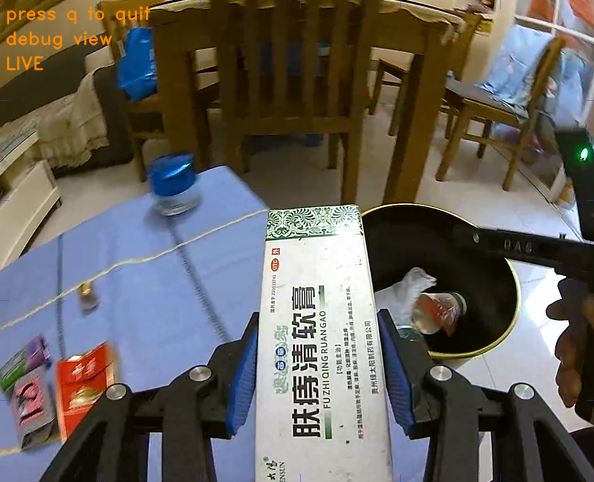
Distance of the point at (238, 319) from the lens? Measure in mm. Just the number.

238

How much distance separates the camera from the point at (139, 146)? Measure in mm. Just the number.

1193

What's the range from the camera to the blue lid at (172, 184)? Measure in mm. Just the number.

314

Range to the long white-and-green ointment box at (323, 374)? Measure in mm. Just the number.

98

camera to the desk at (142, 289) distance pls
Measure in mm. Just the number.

259

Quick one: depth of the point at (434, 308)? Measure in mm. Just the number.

382

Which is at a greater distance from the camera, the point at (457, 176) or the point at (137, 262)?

point at (457, 176)

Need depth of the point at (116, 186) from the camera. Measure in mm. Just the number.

1270

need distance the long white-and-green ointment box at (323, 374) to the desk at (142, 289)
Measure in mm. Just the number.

230

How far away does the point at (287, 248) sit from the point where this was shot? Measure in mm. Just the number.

140

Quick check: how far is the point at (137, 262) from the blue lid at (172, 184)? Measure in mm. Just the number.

99

